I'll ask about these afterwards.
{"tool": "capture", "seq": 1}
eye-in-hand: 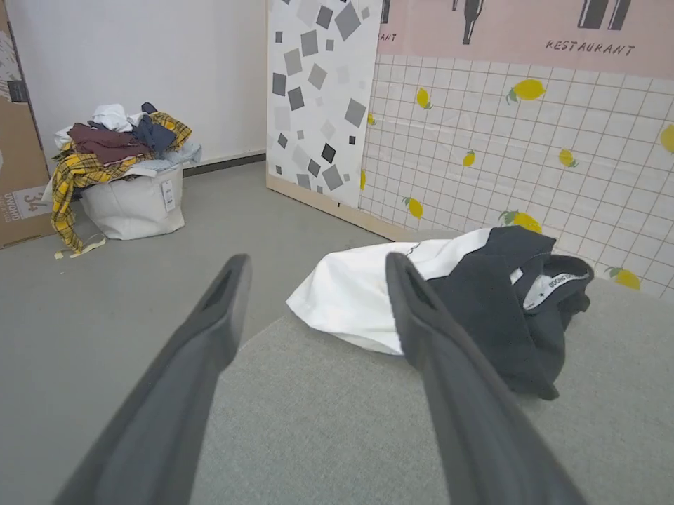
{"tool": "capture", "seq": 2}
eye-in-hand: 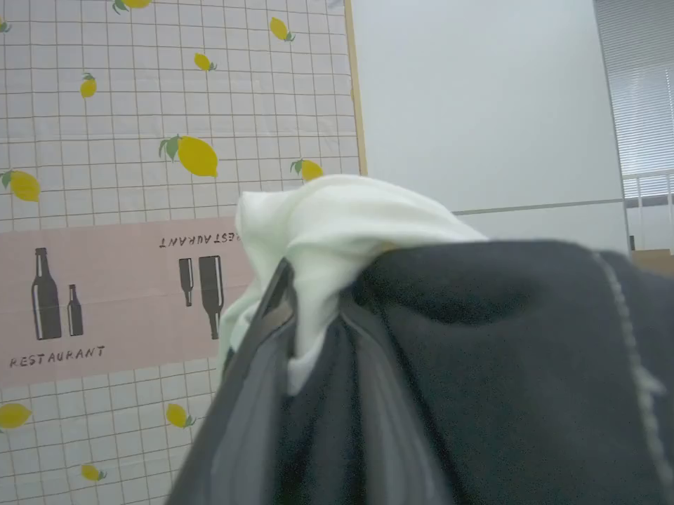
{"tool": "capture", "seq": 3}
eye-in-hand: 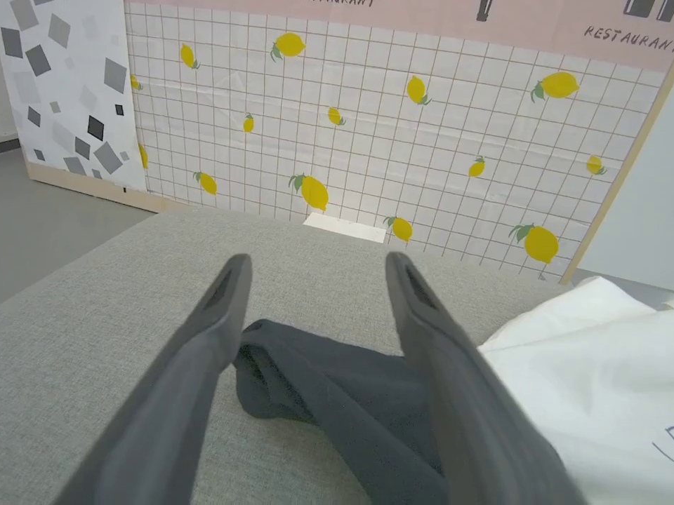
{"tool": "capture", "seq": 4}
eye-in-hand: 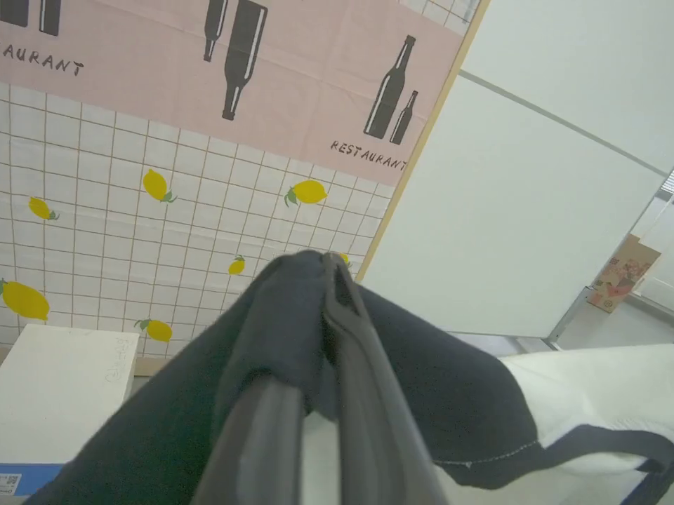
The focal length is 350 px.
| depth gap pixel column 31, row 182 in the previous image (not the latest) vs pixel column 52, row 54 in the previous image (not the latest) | 300 mm |
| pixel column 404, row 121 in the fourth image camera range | 677 mm |
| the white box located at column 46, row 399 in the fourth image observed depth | 538 mm |
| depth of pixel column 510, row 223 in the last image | 1161 mm |
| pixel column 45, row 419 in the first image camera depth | 604 mm |
